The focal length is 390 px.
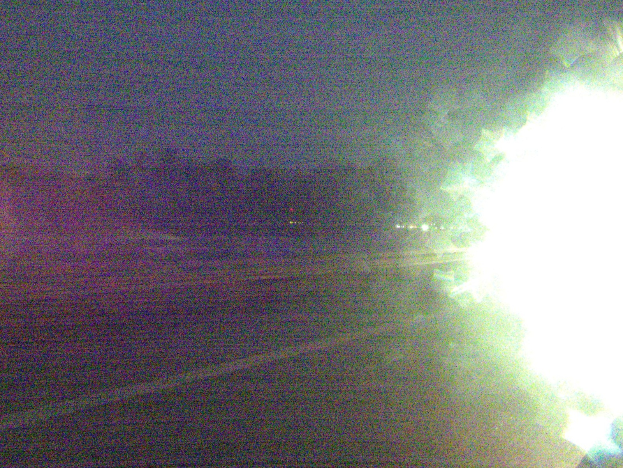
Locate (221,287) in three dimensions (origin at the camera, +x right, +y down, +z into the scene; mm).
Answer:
(-2034, 1161, 8833)

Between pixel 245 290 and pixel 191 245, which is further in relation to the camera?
pixel 191 245

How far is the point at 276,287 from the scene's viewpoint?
9.45 meters

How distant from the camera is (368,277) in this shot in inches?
465

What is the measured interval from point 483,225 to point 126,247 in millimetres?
48252

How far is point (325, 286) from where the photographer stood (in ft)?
34.5

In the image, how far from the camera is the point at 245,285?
920 centimetres

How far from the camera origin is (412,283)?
42.9 ft

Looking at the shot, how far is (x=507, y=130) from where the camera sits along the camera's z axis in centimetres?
221

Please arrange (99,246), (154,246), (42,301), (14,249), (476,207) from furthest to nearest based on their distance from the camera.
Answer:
(476,207)
(154,246)
(99,246)
(14,249)
(42,301)

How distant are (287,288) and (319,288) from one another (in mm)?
1048

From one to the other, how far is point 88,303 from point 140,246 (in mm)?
57437

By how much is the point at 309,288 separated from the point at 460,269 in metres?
7.94

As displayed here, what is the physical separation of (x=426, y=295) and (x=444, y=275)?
206 inches

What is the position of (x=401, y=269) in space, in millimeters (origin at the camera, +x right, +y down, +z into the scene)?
(3059, 1163, 13062)

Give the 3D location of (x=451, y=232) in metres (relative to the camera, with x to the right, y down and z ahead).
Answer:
(11.28, -0.10, 30.89)

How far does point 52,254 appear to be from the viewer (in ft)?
146

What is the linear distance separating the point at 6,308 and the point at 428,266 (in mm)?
13023

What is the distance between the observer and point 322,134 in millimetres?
2389

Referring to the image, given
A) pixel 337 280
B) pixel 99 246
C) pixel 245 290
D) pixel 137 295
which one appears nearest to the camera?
pixel 137 295

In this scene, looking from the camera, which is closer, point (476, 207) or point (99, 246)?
point (99, 246)

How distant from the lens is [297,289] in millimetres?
9775

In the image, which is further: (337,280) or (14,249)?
(14,249)
